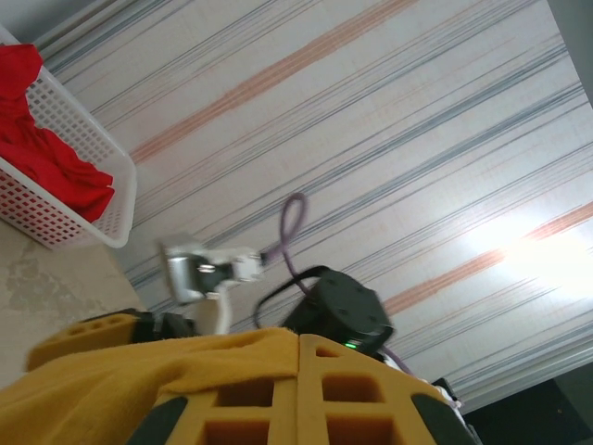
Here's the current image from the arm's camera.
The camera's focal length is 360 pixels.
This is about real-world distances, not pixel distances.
Q1. Distance, point (229, 71) to point (223, 291)?
A1. about 56.6 centimeters

Q2. Distance, point (408, 152) to point (263, 162)?
A2. about 28.5 centimeters

Q3. Distance, point (296, 401) to point (169, 413)?
A3. about 2.1 centimeters

Q4. Compute the depth of point (408, 152) in camera coordinates.
A4. about 70.6 centimeters

Q5. Hey, which is nearer the camera, point (223, 291) or point (296, 401)?
A5. point (296, 401)

Q6. Estimate the camera's range to point (169, 413).
A6. about 6.0 centimeters

Q7. What is the depth value of point (229, 71)?
A7. about 69.4 centimeters

Q8. Depth reading at point (568, 385)?
A8. about 80.6 centimeters

